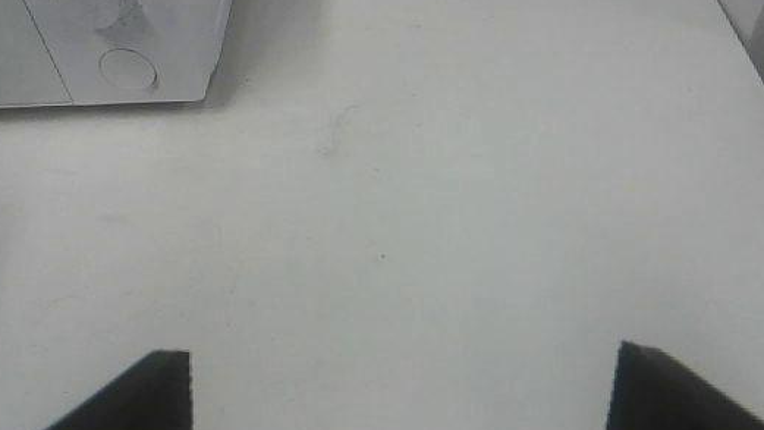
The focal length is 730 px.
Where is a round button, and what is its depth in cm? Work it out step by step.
Position in the image: (128, 69)
Endpoints: (100, 69), (154, 69)
Apparent span = 154 - 100 = 54 px
True span ≈ 3.6 cm
Depth = focal length · true span / apparent span = 730 · 3.6 / 54 = 48.7 cm
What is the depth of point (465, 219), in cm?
46.0
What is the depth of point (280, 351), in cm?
40.3
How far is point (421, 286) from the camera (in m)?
0.427
